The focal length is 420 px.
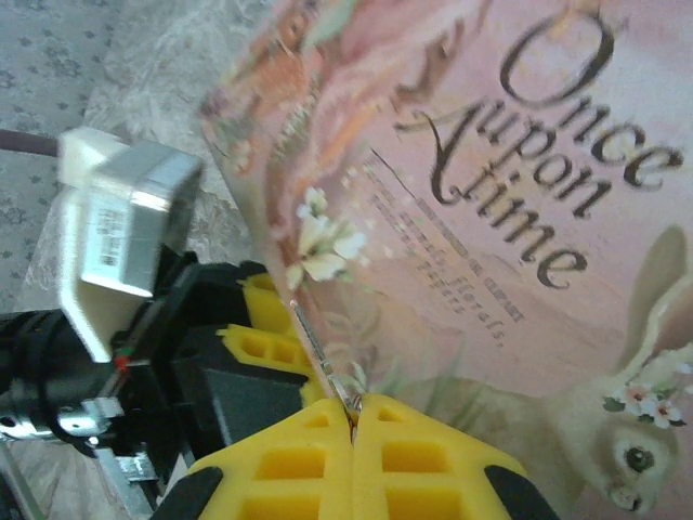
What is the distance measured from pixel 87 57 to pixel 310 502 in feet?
2.537

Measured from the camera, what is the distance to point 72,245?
0.128 metres

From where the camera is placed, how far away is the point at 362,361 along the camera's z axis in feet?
0.401

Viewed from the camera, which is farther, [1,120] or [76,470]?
[1,120]

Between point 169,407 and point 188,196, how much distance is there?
0.248 feet

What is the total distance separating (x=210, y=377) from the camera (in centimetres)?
14.1

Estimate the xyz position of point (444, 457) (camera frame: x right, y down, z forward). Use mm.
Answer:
(16, 32, 68)

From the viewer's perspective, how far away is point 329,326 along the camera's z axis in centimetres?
13.2

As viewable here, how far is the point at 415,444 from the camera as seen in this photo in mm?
72

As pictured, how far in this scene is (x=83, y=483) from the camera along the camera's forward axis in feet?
1.168

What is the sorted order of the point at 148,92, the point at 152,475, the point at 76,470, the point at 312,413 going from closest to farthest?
the point at 312,413
the point at 152,475
the point at 76,470
the point at 148,92

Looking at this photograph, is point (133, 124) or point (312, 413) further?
point (133, 124)

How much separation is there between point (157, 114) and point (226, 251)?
225 millimetres

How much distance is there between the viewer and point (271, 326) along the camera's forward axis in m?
0.190

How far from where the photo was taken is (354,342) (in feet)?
0.410

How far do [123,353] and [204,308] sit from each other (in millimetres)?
43

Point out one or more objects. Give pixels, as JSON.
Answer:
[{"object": "key", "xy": [349, 392]}]

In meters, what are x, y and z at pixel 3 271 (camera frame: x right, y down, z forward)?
(-0.498, 0.016, 0.605)
